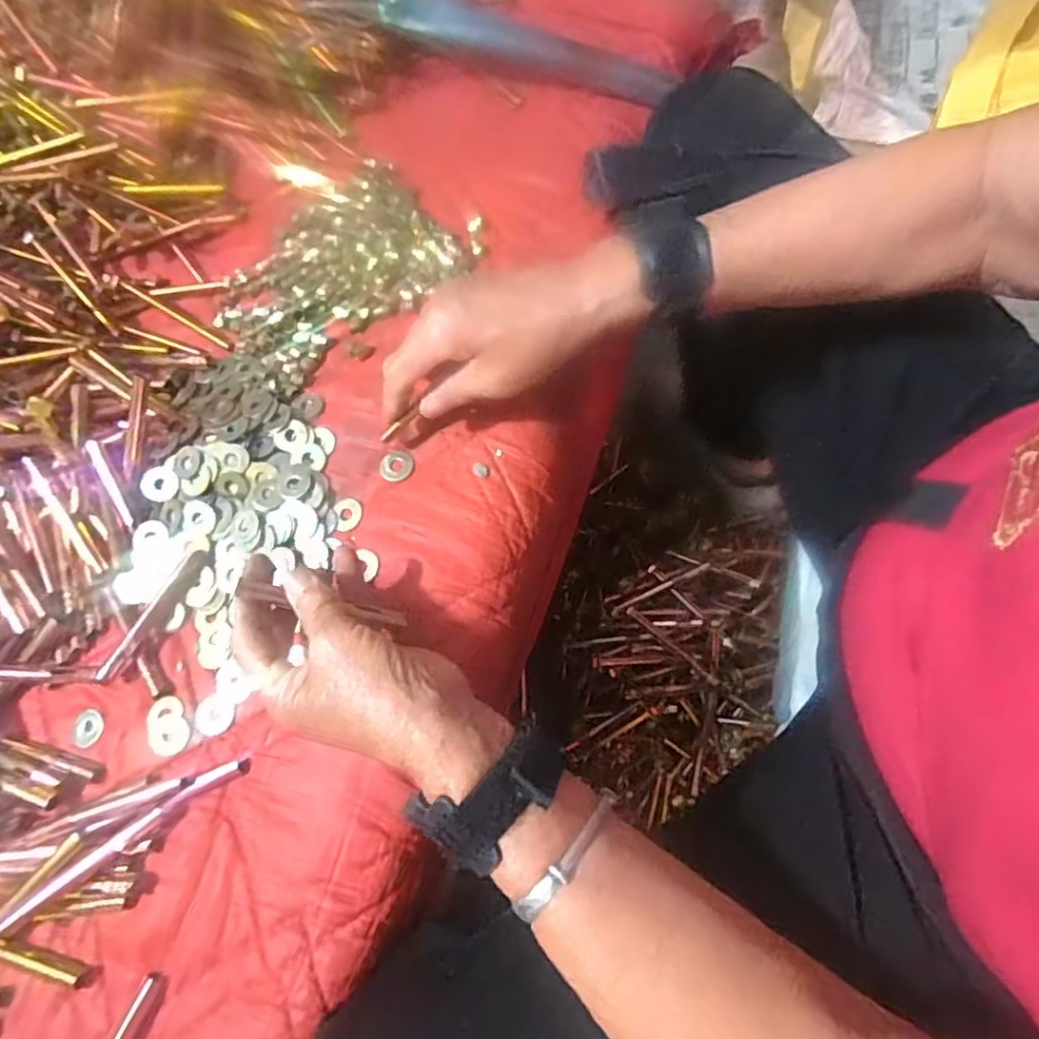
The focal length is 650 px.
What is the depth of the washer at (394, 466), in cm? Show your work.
Edges: (379, 466), (415, 466)
Physical size ≈ 2.3 cm
Size in the image = 415 - 379 = 36 px
Distance = focal length × physical size / size in the image = 650 × 2.3 / 36 = 41.5 cm
